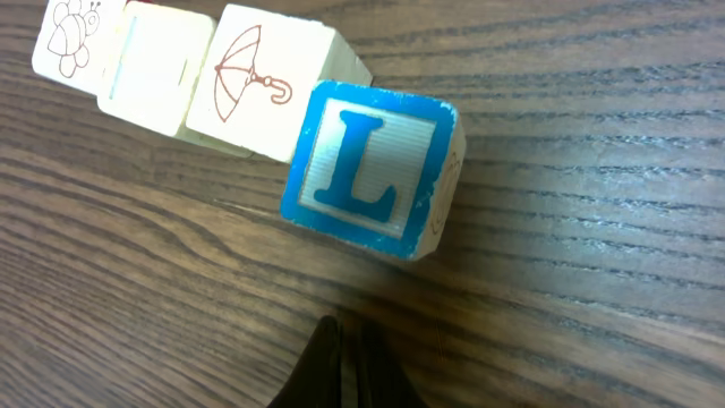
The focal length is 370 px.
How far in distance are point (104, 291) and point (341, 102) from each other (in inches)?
4.62

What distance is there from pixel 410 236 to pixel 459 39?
59mm

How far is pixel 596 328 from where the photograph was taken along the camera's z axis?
3.22 inches

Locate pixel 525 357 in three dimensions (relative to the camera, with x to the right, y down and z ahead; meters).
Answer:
(0.039, 0.037, 0.086)

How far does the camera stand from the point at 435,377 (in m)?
0.092

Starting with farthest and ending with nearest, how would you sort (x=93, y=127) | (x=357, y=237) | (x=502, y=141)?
(x=93, y=127) → (x=502, y=141) → (x=357, y=237)

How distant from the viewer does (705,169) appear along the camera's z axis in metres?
0.077

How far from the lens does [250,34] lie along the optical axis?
0.266 ft

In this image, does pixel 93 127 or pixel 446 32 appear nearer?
pixel 446 32

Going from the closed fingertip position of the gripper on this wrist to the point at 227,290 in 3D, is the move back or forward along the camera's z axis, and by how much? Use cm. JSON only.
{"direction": "forward", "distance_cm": 1.9}

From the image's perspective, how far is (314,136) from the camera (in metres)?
0.074

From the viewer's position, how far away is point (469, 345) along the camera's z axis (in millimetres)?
90

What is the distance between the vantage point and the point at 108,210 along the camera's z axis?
0.435ft

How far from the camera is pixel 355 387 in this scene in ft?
0.326

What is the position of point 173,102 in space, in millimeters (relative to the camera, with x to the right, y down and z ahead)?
(-44, -24, 87)

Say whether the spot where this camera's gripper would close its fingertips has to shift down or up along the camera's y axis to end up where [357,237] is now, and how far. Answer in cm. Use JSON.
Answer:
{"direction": "up", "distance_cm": 2.8}

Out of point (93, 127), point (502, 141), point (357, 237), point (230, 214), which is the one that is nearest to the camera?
point (357, 237)

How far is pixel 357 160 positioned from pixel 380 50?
4.7 centimetres

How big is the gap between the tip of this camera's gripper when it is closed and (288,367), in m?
0.026

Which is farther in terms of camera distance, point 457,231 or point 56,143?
point 56,143

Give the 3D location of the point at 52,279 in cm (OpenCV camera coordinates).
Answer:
(-11.8, 3.0, 14.0)

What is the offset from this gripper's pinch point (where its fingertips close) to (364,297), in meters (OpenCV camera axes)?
(0.001, -0.009, 0.005)

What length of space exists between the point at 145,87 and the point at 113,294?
0.262 ft

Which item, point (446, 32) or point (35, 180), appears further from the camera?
point (35, 180)

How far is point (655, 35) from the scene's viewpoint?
82 mm

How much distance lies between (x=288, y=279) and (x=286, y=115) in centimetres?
5.1
